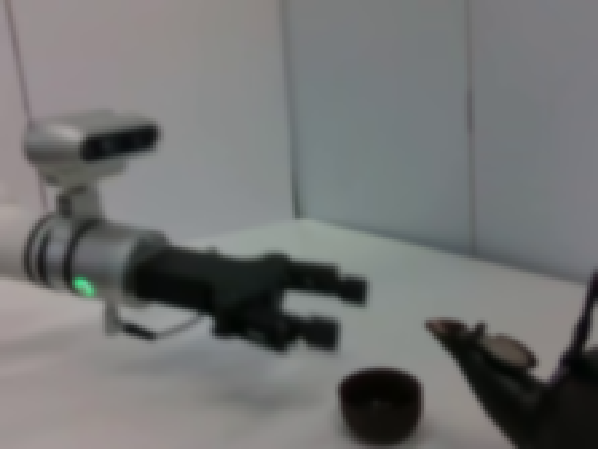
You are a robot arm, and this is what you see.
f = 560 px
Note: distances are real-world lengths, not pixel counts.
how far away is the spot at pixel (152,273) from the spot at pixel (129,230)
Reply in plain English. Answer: approx 4.1 centimeters
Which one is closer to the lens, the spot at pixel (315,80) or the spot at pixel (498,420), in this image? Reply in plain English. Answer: Closer: the spot at pixel (498,420)
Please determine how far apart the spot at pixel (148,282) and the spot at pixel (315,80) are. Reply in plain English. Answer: Roughly 59.7 centimeters.
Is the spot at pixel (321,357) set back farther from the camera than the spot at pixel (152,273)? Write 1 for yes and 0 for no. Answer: 1
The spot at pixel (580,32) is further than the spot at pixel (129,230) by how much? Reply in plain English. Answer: About 13.4 centimeters further away.
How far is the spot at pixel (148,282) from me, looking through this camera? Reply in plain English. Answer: Approximately 39.0 centimeters.
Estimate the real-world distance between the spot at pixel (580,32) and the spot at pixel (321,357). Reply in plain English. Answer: It's about 39.0 centimeters.
